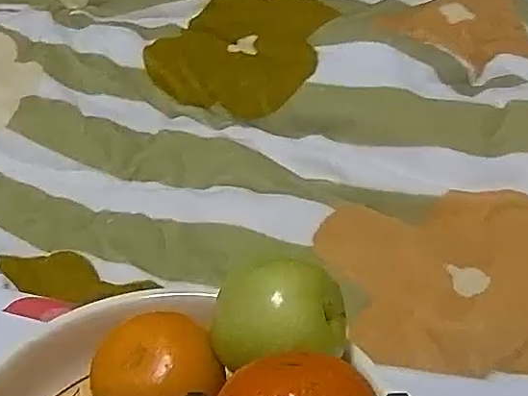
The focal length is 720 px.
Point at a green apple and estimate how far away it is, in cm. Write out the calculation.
Position in the image: (277, 306)
Opposite edges: (213, 321), (343, 302)
Span in the image = √((343 - 213)² + (321 - 302)²) = 131 px
True span ≈ 5.3 cm
Distance = focal length × true span / span in the image = 720 × 5.3 / 131 = 29.1 cm
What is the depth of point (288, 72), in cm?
84.6
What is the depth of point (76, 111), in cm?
84.7
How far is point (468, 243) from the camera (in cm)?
65.9
